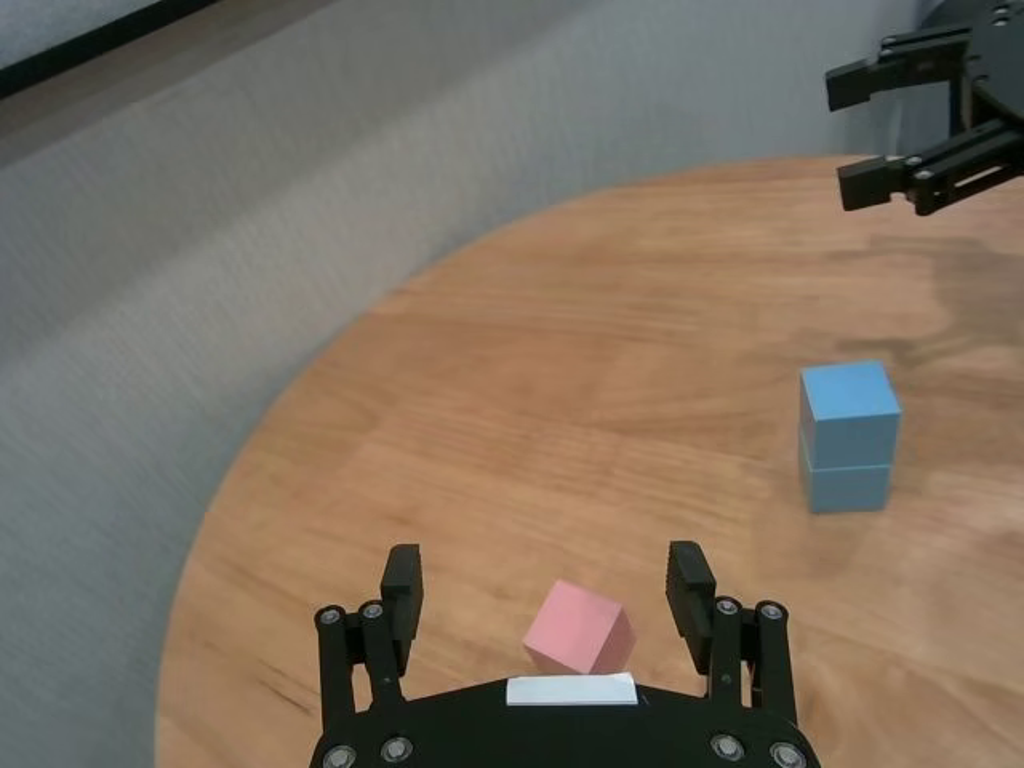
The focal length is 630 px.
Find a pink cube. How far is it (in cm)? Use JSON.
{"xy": [581, 632], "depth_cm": 23.9}
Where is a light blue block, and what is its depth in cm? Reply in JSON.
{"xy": [852, 488], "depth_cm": 26.1}
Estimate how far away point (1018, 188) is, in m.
0.388
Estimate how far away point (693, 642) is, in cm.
14.8
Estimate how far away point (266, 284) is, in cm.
47.3
